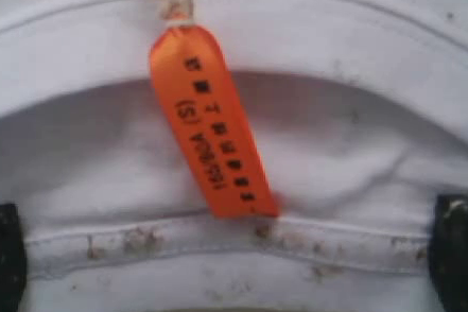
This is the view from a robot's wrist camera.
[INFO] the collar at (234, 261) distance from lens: 127 millimeters
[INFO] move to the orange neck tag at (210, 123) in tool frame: left: 4 millimeters, up: 32 millimeters, back: 7 millimeters
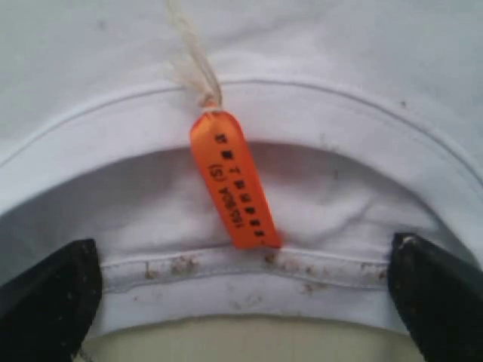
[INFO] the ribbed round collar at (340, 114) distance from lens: 113 millimeters
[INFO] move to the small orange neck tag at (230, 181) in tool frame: left: 4 millimeters, up: 32 millimeters, back: 8 millimeters
